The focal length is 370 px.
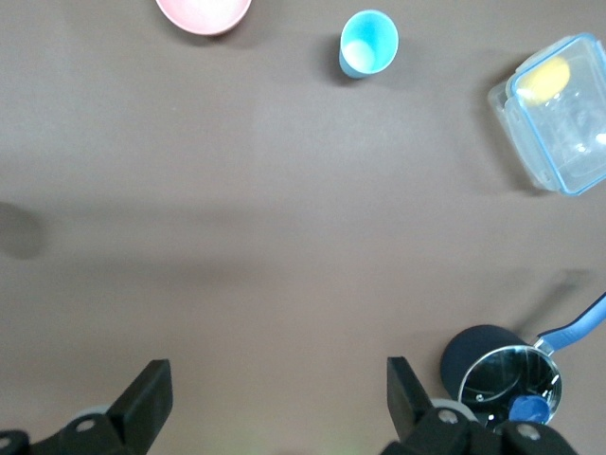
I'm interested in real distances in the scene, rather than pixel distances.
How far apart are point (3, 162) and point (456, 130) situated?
0.709 m

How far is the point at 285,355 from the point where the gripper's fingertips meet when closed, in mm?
504

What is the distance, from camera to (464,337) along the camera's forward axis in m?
0.633

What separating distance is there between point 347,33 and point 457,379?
1.855 ft

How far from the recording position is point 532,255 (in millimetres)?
628

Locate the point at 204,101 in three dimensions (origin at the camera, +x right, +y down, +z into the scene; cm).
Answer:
(-15.5, -19.4, 55.8)

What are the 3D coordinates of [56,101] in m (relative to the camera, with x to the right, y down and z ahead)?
(-0.376, -0.192, 0.548)

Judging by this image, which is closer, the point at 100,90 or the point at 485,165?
the point at 100,90

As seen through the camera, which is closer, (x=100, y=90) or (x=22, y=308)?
(x=100, y=90)

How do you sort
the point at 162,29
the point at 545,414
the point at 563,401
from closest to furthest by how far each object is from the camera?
the point at 162,29 → the point at 545,414 → the point at 563,401

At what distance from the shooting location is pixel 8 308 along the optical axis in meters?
0.597

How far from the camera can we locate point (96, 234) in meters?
0.586

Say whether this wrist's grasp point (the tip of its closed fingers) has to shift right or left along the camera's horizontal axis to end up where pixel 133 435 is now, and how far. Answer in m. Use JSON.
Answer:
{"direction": "left", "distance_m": 0.044}

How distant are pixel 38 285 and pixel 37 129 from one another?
0.821 ft

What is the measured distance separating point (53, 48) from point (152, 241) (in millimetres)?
316

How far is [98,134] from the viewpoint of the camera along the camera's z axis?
22.03 inches

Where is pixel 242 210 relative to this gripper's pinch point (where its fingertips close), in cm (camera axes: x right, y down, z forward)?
(-9.0, -8.9, 42.7)

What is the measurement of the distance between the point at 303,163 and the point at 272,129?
0.235 feet

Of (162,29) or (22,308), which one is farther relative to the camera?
(22,308)

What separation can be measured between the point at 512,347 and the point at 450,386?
12.5cm

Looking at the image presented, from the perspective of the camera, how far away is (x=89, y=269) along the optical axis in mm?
596

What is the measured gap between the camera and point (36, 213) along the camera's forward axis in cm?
57.4

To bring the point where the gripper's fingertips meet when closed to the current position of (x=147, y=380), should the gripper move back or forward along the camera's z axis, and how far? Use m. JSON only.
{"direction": "back", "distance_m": 0.034}

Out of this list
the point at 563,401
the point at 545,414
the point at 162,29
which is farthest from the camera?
the point at 563,401

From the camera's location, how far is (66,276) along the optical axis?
596mm

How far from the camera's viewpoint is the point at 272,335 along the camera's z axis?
632 mm

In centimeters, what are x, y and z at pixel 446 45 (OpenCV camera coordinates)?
(21.7, -28.3, 55.9)
